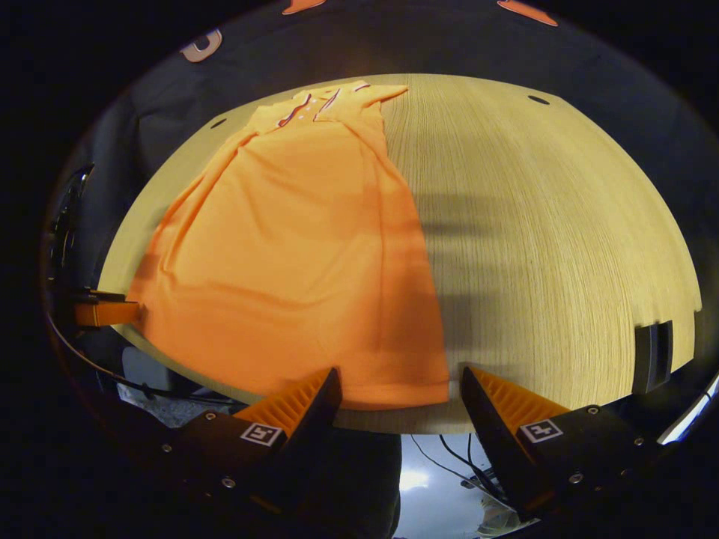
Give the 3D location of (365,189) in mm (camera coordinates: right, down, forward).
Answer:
(3, -79, 198)

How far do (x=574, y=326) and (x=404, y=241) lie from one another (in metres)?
0.15

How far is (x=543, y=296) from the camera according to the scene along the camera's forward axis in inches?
5.14

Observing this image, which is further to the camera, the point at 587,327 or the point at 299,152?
the point at 299,152

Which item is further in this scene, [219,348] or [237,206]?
[237,206]

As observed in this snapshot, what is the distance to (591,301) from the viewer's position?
0.12m

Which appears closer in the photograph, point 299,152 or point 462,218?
point 462,218

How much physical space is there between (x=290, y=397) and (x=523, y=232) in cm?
20.5

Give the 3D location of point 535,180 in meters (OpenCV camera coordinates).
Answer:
(0.168, -0.103, 0.174)

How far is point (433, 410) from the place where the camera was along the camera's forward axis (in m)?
0.12

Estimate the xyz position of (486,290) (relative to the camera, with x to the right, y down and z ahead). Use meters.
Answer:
(0.084, 0.016, 0.143)

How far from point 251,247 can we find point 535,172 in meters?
0.29

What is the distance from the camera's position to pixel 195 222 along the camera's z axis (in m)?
0.22

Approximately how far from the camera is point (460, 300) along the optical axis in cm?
14.5

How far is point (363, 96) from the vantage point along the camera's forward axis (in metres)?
0.31

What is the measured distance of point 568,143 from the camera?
0.20 meters

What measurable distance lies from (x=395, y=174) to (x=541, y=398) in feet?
0.73

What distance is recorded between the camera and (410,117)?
0.26 m

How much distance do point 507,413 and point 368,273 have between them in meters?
0.13

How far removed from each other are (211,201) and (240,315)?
16.5cm

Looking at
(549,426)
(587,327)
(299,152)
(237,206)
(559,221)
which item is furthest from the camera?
(299,152)

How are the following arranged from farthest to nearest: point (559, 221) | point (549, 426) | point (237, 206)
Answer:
point (237, 206) → point (559, 221) → point (549, 426)

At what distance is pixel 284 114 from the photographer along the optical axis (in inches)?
12.58
